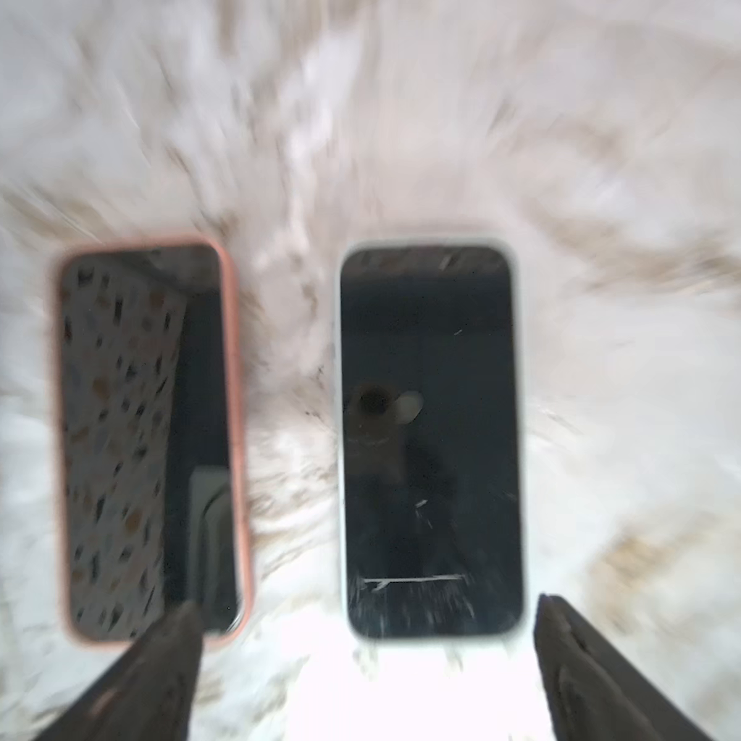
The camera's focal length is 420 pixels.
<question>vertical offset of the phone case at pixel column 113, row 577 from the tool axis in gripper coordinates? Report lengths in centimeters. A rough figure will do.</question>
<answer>Down 5 cm.</answer>
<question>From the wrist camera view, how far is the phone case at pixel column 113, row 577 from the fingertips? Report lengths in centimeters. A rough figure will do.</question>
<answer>Roughly 12 cm.</answer>
